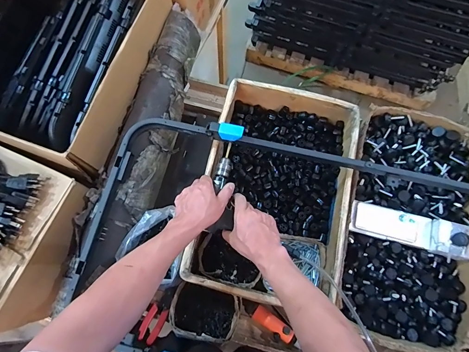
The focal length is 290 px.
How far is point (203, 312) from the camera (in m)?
0.722
